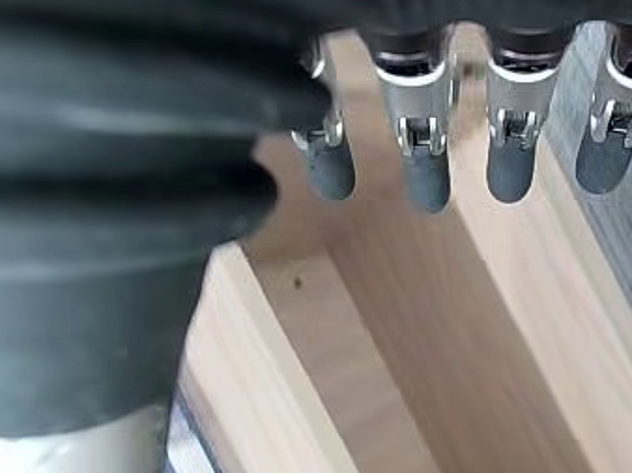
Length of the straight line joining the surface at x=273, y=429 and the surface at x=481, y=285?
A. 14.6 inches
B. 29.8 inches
A.
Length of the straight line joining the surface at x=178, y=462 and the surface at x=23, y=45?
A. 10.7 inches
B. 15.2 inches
B.
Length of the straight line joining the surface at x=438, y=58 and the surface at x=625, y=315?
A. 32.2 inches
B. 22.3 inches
B.
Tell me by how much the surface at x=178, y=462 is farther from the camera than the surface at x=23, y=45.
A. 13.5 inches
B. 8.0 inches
A.
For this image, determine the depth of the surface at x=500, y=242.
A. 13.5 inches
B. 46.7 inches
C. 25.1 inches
C.
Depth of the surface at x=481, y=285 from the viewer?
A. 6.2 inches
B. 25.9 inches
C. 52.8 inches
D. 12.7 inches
B.
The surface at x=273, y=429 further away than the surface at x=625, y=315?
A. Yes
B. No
B.
